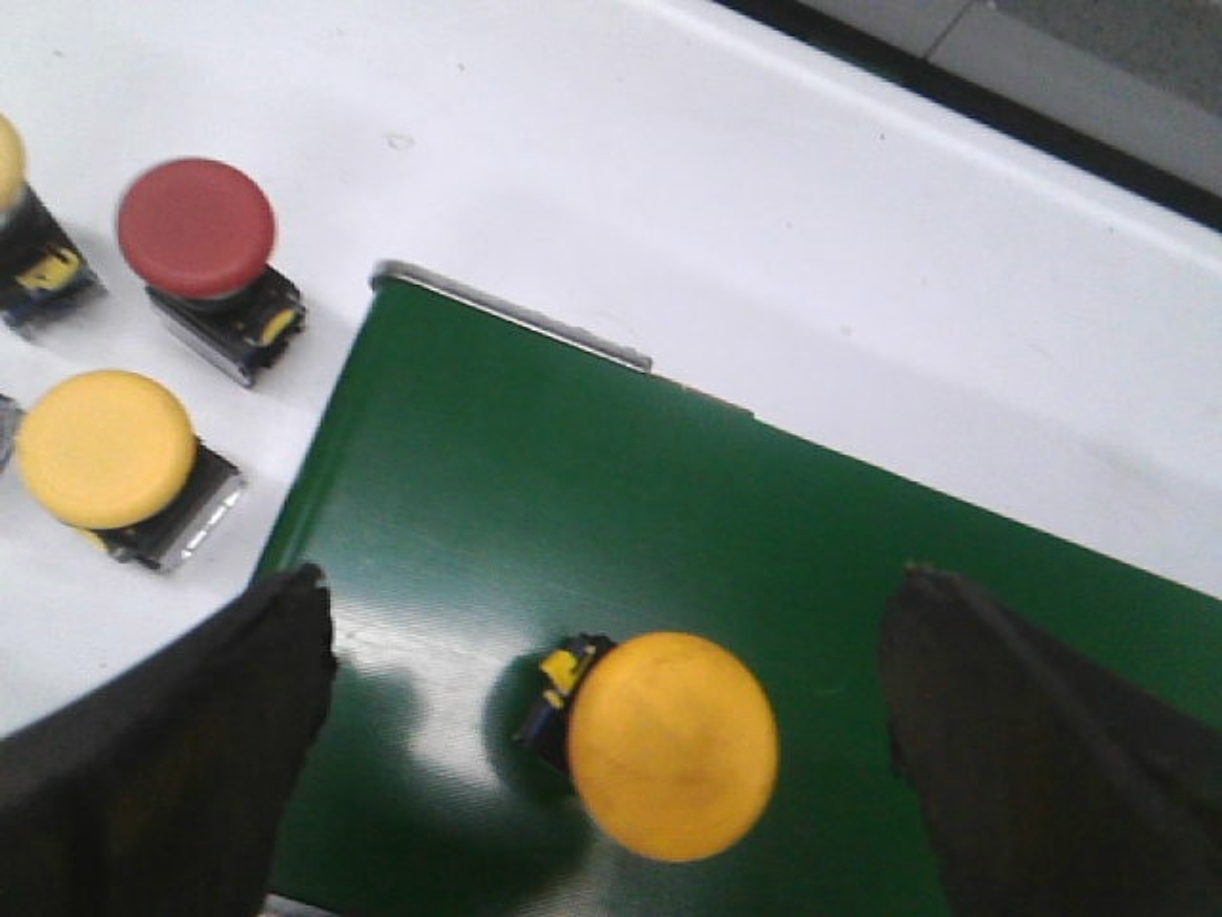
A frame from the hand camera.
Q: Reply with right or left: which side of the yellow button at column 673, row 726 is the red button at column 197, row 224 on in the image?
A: Left
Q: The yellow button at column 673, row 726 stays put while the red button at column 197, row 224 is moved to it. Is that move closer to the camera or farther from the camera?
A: Closer
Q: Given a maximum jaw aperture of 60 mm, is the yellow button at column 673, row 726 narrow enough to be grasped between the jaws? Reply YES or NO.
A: YES
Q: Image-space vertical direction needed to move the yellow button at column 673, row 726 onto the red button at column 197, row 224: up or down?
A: Up
